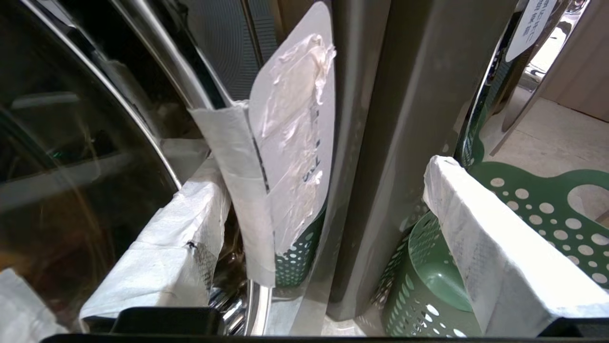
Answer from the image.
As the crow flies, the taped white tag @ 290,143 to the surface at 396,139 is 0.188 metres.
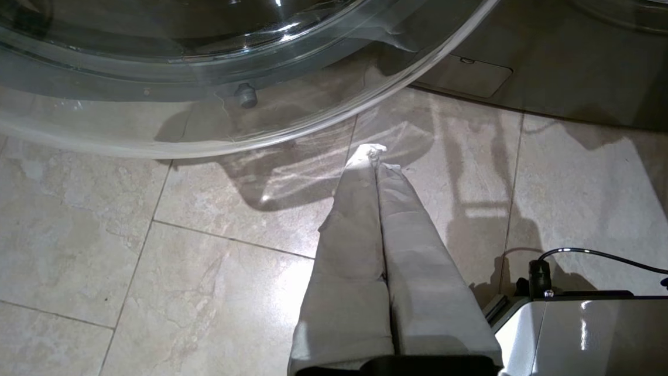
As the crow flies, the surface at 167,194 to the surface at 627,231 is 0.899 metres.
